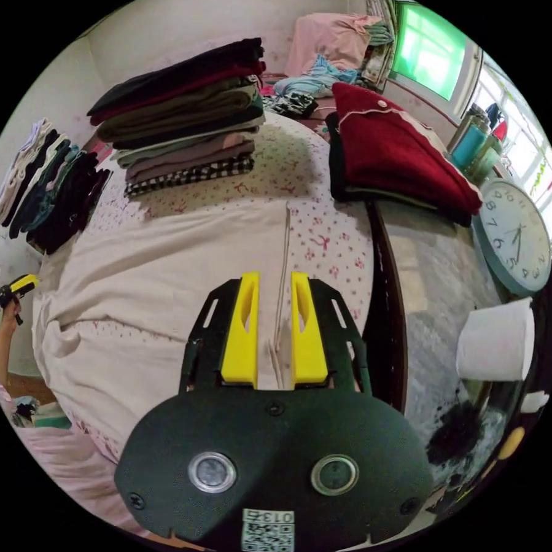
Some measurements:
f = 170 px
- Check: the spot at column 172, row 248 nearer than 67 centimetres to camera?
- yes
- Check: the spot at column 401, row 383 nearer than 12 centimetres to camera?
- no
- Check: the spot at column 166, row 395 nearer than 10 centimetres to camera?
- no
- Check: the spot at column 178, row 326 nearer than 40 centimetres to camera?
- yes
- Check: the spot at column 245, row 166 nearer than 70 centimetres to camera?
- yes
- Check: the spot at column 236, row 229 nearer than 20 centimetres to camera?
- no
